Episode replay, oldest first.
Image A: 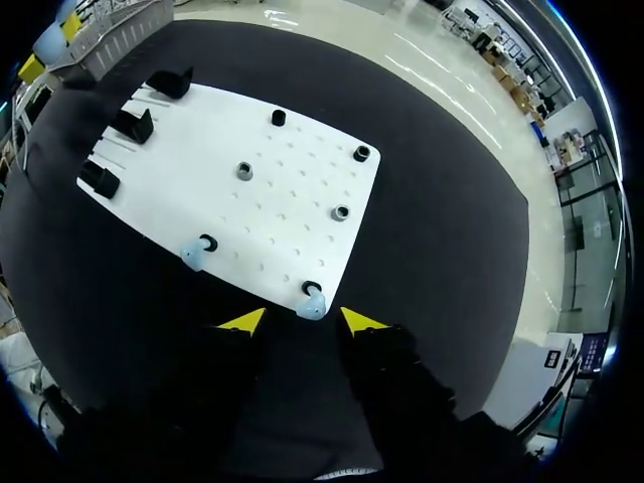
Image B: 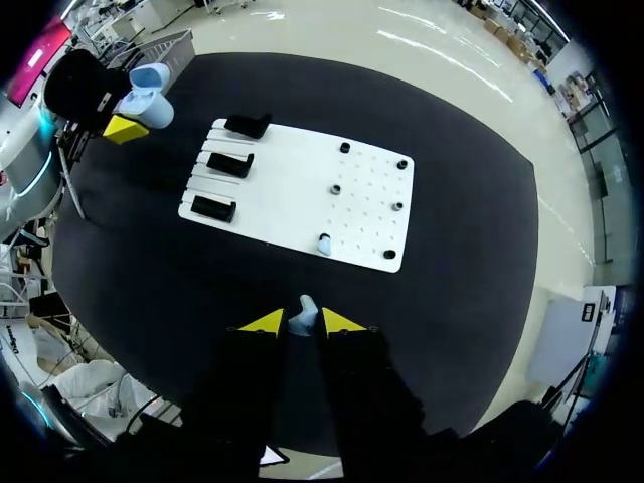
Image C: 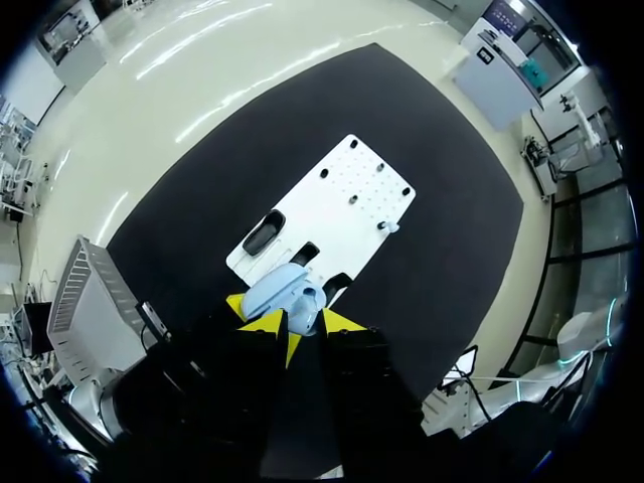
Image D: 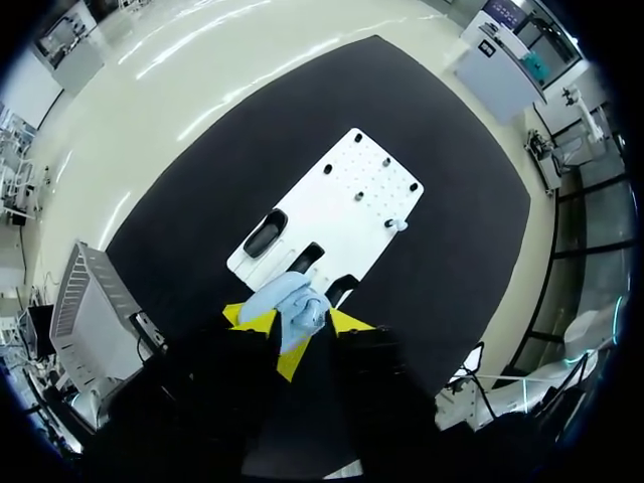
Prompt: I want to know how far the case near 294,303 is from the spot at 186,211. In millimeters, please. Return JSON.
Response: {"value_mm": 260}

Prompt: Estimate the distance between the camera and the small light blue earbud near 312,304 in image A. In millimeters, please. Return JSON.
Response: {"value_mm": 122}

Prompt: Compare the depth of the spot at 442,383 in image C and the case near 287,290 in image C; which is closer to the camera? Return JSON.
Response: {"value": "case near 287,290 in image C"}

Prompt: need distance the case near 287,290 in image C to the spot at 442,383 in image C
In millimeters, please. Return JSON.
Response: {"value_mm": 1105}

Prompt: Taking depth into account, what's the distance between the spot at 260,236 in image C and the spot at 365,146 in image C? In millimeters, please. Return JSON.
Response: {"value_mm": 236}

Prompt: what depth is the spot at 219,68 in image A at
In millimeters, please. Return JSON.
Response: {"value_mm": 179}

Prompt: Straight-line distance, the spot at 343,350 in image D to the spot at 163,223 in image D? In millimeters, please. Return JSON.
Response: {"value_mm": 324}

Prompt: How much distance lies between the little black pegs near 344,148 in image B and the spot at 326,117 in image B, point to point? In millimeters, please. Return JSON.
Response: {"value_mm": 68}

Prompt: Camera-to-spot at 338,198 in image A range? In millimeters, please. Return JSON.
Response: {"value_mm": 171}

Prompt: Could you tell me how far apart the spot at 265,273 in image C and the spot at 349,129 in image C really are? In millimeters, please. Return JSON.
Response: {"value_mm": 287}

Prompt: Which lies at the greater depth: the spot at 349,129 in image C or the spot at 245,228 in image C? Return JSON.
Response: {"value": "spot at 349,129 in image C"}

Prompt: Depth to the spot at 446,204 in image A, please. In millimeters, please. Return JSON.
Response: {"value_mm": 204}

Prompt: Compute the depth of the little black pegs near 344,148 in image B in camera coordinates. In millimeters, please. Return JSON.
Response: {"value_mm": 252}

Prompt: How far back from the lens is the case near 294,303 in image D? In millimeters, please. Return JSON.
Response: {"value_mm": 110}

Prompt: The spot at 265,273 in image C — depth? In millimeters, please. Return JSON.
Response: {"value_mm": 292}

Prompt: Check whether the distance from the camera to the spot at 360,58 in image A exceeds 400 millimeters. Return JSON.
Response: {"value": false}

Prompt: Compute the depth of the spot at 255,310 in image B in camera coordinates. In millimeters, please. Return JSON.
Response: {"value_mm": 241}

